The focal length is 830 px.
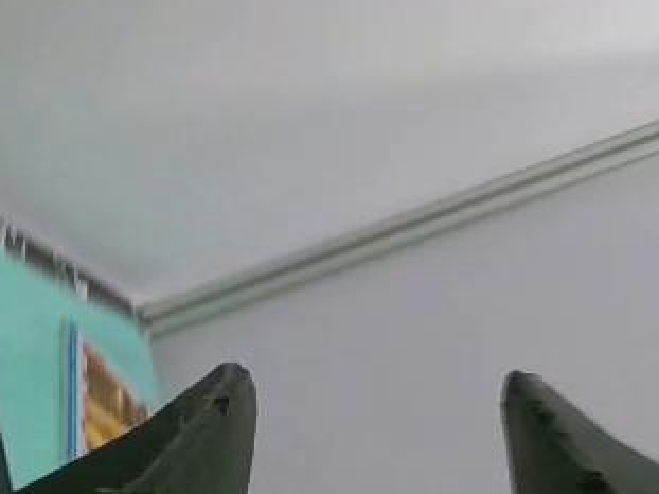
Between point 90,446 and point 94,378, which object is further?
point 94,378

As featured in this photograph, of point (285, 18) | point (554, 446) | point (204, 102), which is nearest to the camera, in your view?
point (554, 446)

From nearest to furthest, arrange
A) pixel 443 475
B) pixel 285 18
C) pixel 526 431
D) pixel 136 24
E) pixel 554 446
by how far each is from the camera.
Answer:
pixel 554 446 → pixel 526 431 → pixel 136 24 → pixel 285 18 → pixel 443 475

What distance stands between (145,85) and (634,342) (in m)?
0.58

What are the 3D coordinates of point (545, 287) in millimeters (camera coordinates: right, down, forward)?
(238, 44, 892)

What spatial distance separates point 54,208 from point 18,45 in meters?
0.21

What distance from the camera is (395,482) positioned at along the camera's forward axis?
33.75 inches

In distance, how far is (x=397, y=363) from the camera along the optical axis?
2.936 feet

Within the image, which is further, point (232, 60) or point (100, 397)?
point (100, 397)

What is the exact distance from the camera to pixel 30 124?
55.6cm

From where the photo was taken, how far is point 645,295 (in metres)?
0.87

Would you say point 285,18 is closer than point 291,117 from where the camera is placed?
Yes

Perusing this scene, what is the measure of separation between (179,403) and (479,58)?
0.57 meters

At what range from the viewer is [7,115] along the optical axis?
1.772 ft

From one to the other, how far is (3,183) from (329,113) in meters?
0.25

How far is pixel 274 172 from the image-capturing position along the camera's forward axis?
2.398 ft

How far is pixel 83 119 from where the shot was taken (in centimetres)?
56.9

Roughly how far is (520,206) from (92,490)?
2.850 feet

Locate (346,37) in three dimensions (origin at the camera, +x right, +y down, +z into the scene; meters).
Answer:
(0.013, -0.143, 0.573)

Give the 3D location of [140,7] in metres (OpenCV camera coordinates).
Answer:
(-0.106, -0.136, 0.485)

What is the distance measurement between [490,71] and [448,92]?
0.128 ft

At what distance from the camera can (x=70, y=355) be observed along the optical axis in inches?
25.88

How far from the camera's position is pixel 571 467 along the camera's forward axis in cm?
10.4
